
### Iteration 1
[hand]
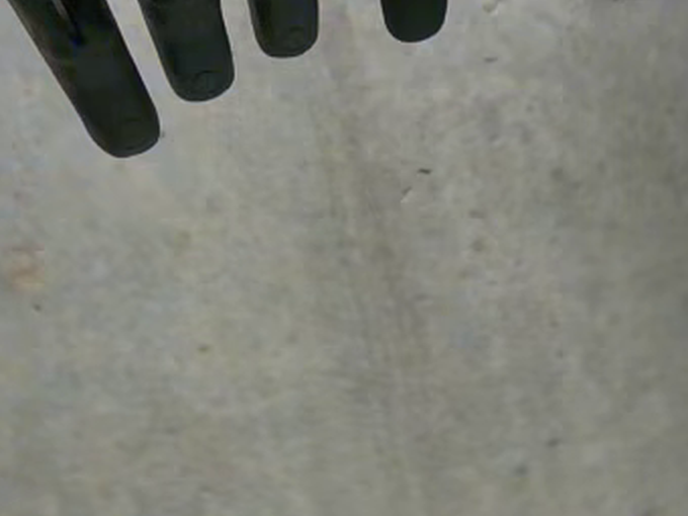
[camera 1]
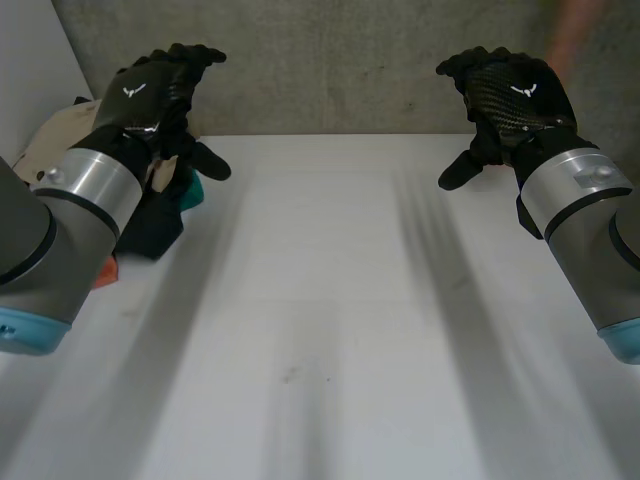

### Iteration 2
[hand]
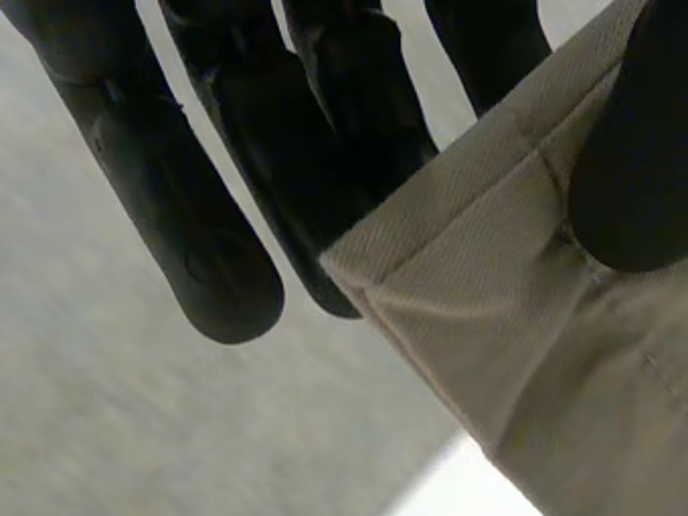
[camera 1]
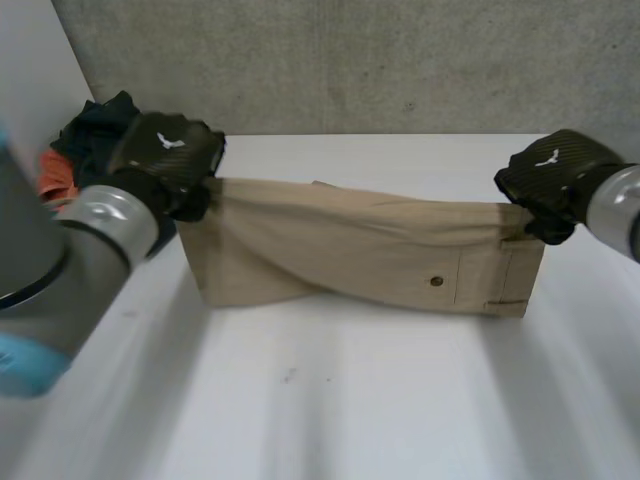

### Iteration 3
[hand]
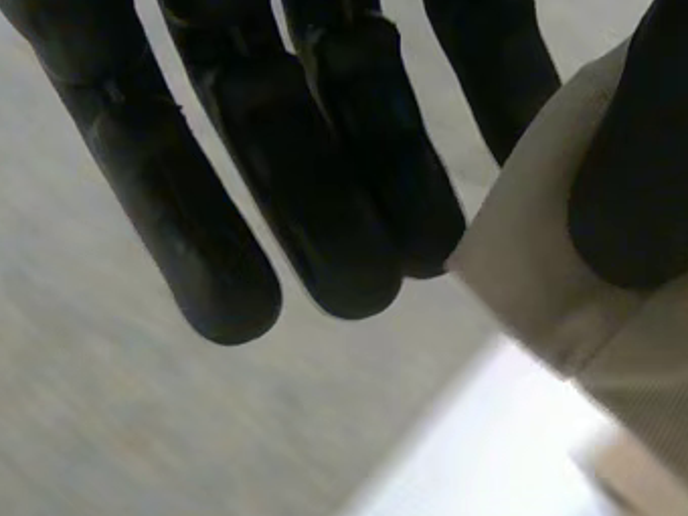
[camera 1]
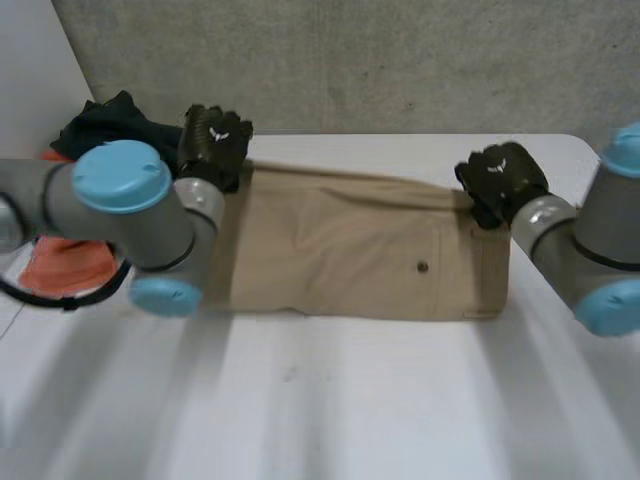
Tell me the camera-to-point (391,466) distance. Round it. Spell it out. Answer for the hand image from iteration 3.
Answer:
twenty-four inches
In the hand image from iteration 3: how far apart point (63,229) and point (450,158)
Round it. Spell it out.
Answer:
eleven inches
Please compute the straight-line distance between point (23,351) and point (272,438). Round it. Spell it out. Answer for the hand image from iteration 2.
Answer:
eight inches
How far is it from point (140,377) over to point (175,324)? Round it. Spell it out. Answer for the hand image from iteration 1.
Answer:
two inches
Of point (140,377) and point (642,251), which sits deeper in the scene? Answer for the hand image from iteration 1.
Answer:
point (642,251)
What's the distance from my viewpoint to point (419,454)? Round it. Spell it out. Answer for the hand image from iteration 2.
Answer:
twenty-eight inches
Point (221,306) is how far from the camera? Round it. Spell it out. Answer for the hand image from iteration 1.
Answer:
twenty-five inches
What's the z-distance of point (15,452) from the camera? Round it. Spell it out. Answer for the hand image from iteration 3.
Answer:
twenty-three inches
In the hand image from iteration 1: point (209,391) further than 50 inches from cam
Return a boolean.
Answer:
false
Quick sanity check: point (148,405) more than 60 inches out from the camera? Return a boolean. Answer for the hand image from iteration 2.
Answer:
false
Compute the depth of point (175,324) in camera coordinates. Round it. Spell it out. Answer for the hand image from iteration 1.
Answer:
twenty-five inches
